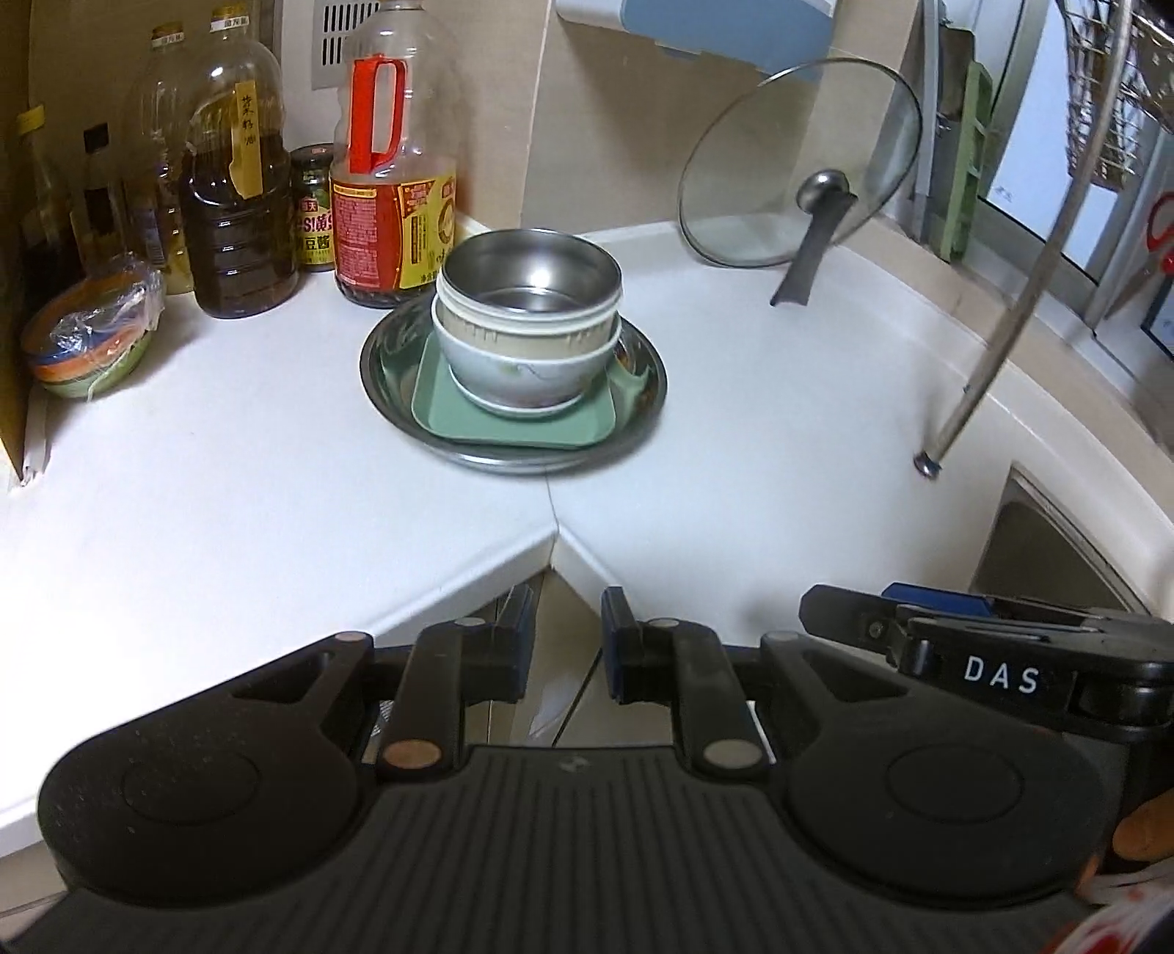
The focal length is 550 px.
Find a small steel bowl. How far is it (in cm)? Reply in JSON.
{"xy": [515, 269], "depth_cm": 36.0}
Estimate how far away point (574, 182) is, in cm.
44.4
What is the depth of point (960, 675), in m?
0.105
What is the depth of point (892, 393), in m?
0.512
